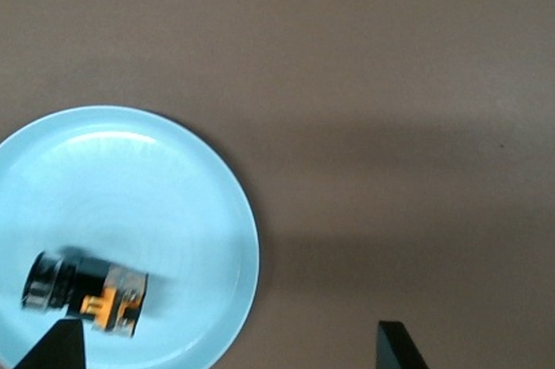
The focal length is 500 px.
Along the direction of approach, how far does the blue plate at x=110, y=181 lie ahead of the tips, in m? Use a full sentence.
The approach depth from the fingertips to the blue plate at x=110, y=181 is about 0.151 metres.
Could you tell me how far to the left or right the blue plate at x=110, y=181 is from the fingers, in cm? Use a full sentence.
The side offset from the fingertips to the blue plate at x=110, y=181 works out to 8.5 centimetres to the left.
